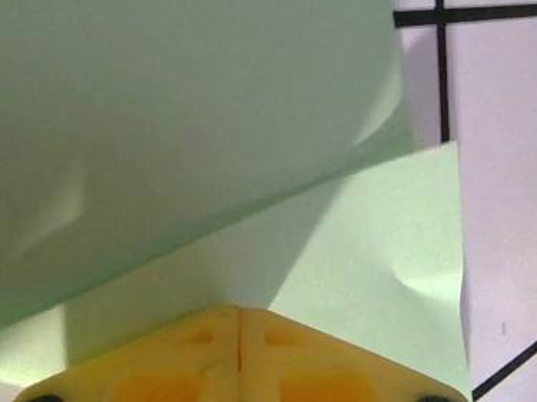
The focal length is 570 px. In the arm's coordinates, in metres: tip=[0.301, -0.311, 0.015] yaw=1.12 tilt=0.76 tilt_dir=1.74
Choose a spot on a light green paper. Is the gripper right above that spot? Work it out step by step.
Light green paper: pixel (354, 259)
Where the gripper would land: (215, 326)
Offset right in the image ≈ 0.031 m
Offset up in the image ≈ 0.007 m
Image right, in the arm's axes = (cos(yaw), sin(yaw)) = (cos(1.12), sin(1.12)) = (0.436, 0.900)
Image up, in the arm's axes = (-sin(yaw), cos(yaw)) = (-0.900, 0.436)
Move = offset right · image right + offset up · image up = 0.031 · (0.436, 0.900) + 0.007 · (-0.900, 0.436) = (0.007, 0.031) m
Goal = tip + move = (0.301, -0.311) + (0.007, 0.031) = (0.308, -0.280) m
Distance to move = √(0.007² + 0.031²) = 0.032 m
Lined up (within 0.02 m)? 0.032 ≥ 0.02, so no
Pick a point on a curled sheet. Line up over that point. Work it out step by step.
Curled sheet: pixel (83, 13)
Where the gripper would land: (215, 326)
Offset right in the image ≈ -0.023 m
Offset up in the image ≈ 0.051 m
Image right, in the arm's axes = (cos(yaw), sin(yaw)) = (cos(1.12), sin(1.12)) = (0.436, 0.900)
Image up, in the arm's axes = (-sin(yaw), cos(yaw)) = (-0.900, 0.436)
Move = offset right · image right + offset up · image up = -0.023 · (0.436, 0.900) + 0.051 · (-0.900, 0.436) = (-0.056, 0.002) m
Goal = tip + move = (0.301, -0.311) + (-0.056, 0.002) = (0.245, -0.309) m
Distance to move = √((-0.056)² + 0.002²) = 0.056 m
Lined up before the move (within 0.02 m)? 0.056 ≥ 0.02, so no
